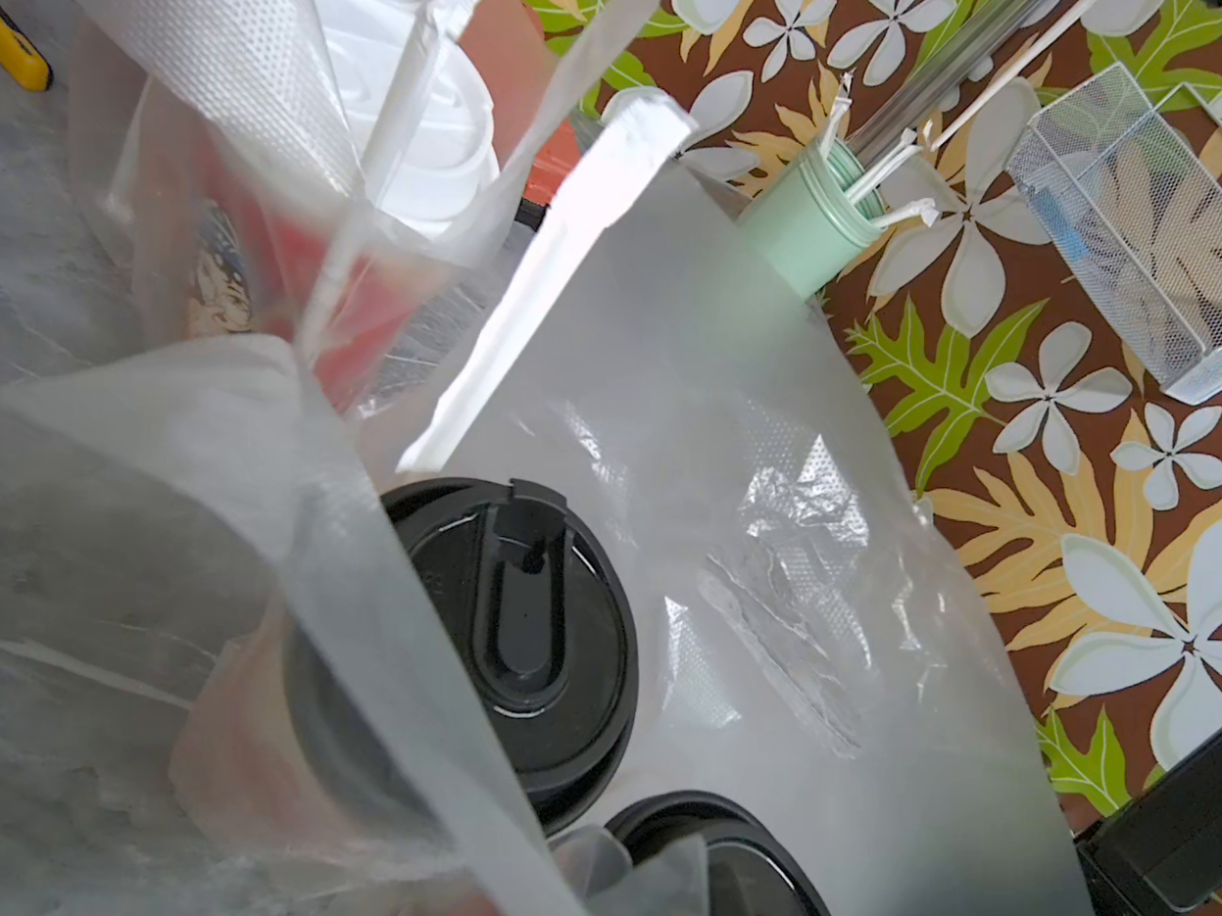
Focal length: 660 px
<question>Would a 30 centimetres slot accommodate the green cup widthwise?</question>
<answer>Yes</answer>
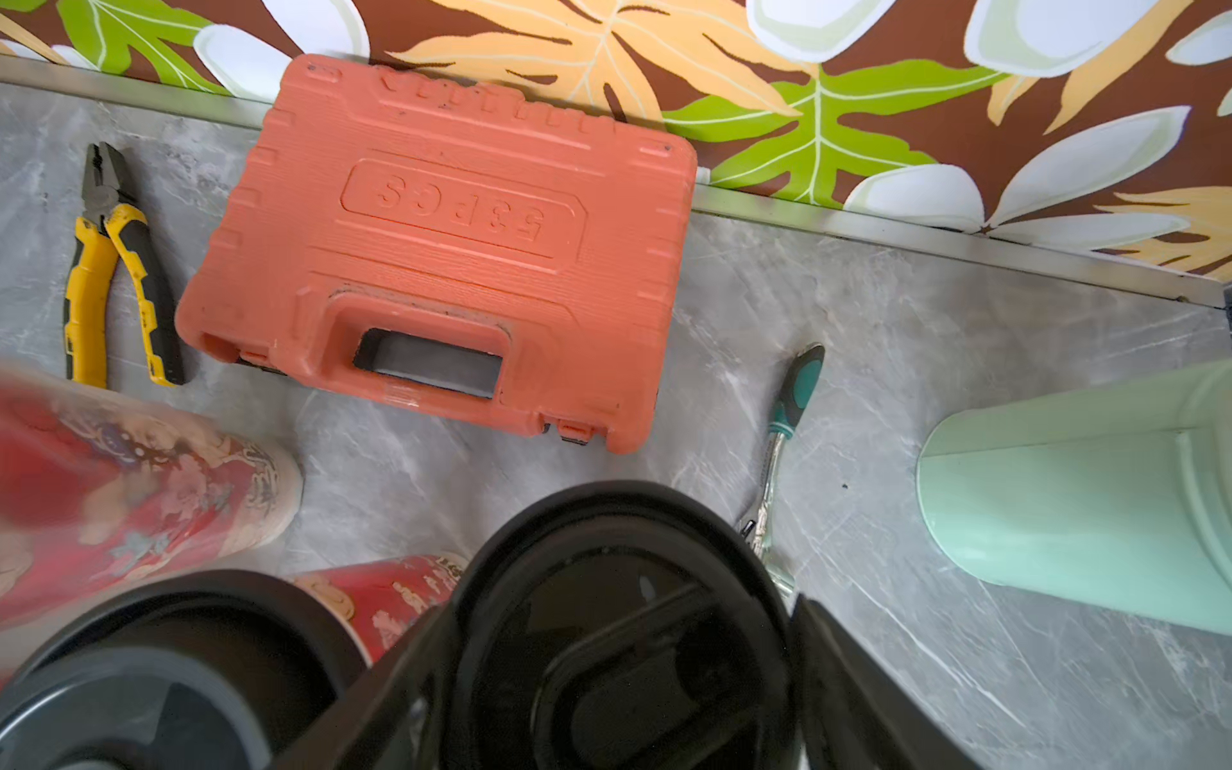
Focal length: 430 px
<question>Would a 40 centimetres slot accommodate the orange tool case widthwise?</question>
<answer>Yes</answer>
